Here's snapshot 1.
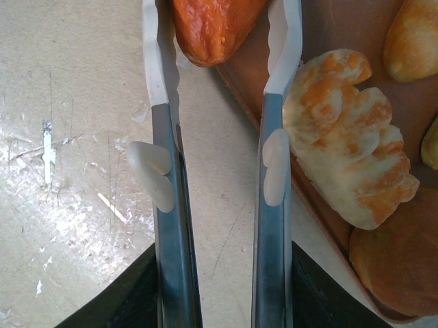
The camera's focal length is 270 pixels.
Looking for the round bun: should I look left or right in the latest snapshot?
right
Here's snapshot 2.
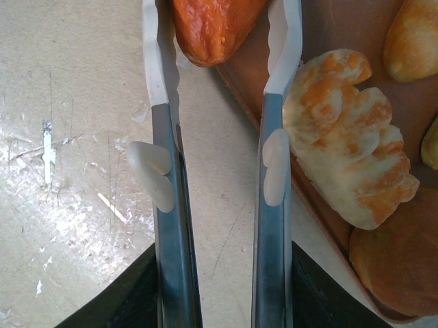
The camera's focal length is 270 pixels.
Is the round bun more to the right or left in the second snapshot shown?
right
